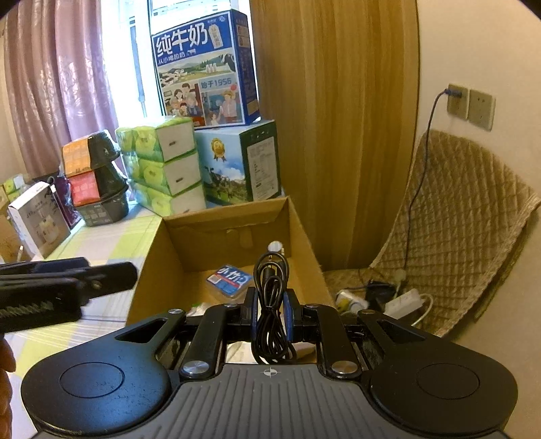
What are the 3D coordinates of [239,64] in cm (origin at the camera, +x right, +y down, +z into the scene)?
(-6.5, -35.7, 44.7)

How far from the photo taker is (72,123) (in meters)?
1.169

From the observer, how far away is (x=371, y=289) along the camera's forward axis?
0.745 meters

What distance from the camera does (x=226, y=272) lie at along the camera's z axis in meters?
0.407

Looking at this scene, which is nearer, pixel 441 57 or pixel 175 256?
pixel 175 256

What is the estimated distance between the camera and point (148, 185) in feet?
1.948

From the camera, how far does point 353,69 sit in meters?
0.565

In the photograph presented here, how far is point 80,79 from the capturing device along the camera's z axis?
102.7 cm

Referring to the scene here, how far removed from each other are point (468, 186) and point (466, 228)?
0.099 meters

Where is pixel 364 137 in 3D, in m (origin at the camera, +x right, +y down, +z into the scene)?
(0.284, -0.291, 0.689)

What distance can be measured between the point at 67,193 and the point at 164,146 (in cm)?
43.5

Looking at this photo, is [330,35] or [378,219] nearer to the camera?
[330,35]

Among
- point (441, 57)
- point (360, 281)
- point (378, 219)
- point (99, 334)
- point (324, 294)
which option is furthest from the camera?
point (378, 219)

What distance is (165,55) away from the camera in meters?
0.454

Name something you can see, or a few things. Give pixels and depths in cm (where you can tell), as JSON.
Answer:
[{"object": "open cardboard box", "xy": [298, 230]}, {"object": "quilted chair", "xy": [456, 216], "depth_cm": 49.3}, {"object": "white box", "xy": [37, 220]}, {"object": "coiled black cable", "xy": [271, 304]}, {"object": "blue-labelled pack", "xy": [230, 280], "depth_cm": 38.4}, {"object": "power strip", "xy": [402, 301], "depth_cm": 61.9}]

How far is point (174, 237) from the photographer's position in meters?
0.407

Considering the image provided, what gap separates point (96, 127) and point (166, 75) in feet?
3.939

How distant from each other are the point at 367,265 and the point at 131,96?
5.903 ft
